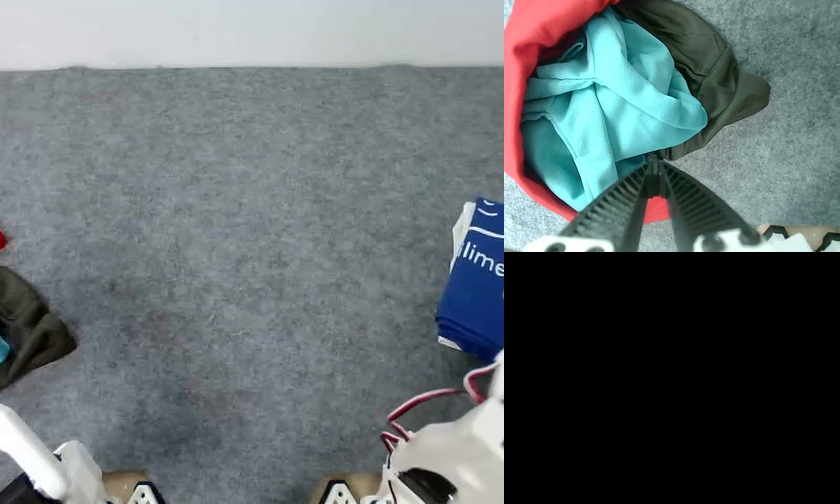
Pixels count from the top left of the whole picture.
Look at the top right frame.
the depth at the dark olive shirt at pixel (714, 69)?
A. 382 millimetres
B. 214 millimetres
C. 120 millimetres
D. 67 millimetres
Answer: B.
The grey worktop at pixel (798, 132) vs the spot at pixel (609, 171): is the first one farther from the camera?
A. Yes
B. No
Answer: A.
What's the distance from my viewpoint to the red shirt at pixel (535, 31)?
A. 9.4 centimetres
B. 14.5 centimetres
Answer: B.
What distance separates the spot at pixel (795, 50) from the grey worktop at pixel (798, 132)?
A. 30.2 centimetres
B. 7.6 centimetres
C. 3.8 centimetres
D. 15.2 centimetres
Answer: B.
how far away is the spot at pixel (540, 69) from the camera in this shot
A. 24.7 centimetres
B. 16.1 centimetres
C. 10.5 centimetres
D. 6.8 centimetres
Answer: B.
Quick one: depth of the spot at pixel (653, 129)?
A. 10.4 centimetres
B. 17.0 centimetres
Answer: B.
